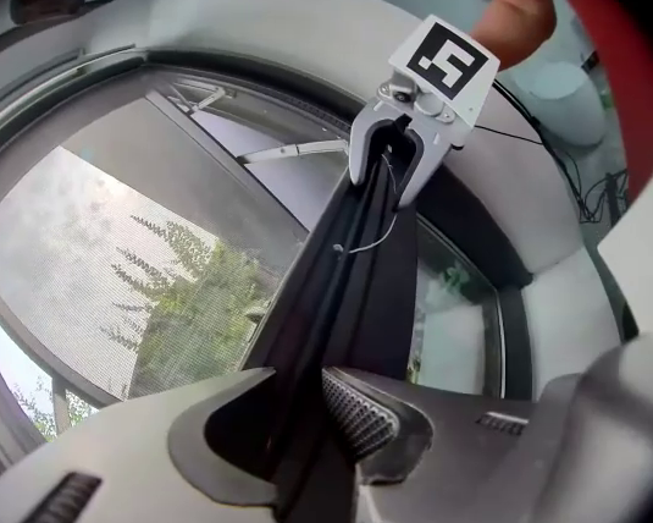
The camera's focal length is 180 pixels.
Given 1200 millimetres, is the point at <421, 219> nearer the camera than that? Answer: yes
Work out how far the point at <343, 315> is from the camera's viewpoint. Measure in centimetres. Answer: It's about 12.1 centimetres away.
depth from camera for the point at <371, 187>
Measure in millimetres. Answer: Depth: 224 millimetres.
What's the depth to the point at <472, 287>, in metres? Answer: 0.604 metres from the camera.
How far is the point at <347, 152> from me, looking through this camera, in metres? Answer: Close to 0.402 metres.
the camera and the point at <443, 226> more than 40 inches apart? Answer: no
